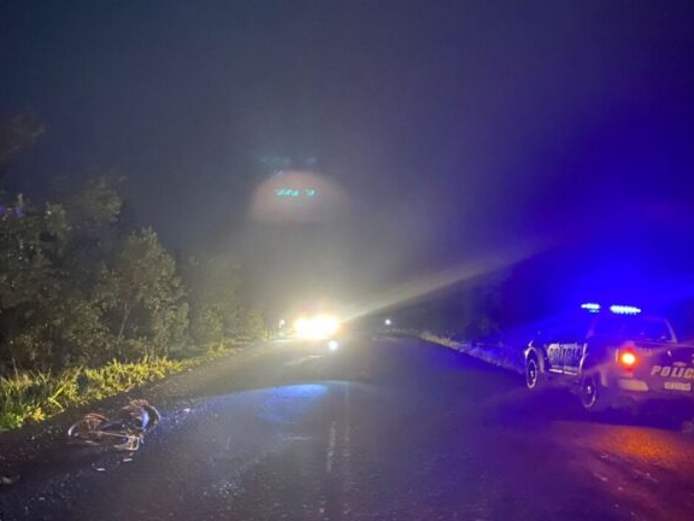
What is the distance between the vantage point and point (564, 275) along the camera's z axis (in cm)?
3080

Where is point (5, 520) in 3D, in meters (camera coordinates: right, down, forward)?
(-2.90, 2.21, 5.10)

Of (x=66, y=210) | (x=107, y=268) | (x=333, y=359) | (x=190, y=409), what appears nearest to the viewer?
(x=190, y=409)

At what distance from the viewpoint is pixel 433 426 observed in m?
9.63

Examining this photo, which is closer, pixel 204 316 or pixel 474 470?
pixel 474 470

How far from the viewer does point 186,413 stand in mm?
10324

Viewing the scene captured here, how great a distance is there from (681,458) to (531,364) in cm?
718

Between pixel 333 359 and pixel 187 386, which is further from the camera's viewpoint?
pixel 333 359

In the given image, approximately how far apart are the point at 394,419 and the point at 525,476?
3.57 meters

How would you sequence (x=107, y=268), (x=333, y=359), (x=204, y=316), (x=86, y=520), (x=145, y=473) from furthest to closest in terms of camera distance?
(x=204, y=316) > (x=333, y=359) > (x=107, y=268) > (x=145, y=473) > (x=86, y=520)

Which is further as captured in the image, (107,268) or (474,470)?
(107,268)

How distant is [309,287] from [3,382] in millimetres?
51876

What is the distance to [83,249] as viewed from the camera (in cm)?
1457

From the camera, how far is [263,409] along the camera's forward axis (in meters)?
10.8

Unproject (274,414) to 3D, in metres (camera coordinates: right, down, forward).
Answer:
(-1.22, 2.56, 10.31)

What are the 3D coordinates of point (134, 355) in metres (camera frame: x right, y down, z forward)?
(-6.06, 2.70, 17.39)

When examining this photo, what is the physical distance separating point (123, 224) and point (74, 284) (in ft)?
16.8

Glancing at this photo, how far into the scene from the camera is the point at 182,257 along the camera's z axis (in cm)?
2467

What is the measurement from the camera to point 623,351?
10.9 m

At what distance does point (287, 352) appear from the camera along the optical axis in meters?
24.1

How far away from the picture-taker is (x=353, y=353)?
2366cm

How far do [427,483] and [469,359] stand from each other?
17041mm

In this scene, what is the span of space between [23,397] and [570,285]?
25693mm
